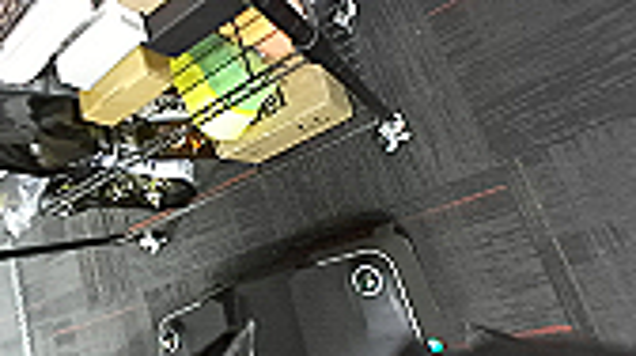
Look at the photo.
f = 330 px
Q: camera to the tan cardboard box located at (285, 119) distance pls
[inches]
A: About 24.3 inches.
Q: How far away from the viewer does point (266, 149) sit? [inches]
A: It's 28.7 inches away.
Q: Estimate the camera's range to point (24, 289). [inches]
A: I'd estimate 61.1 inches.
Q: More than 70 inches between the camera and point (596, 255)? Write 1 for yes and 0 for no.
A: 0
